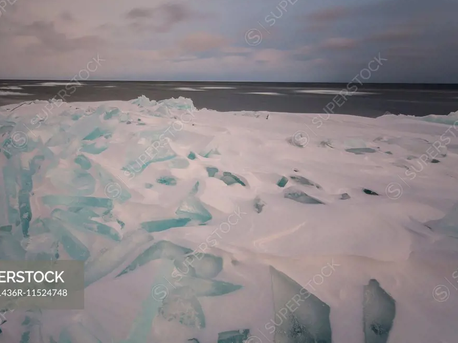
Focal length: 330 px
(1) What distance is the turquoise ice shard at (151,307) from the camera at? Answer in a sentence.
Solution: Its depth is about 1.94 m.
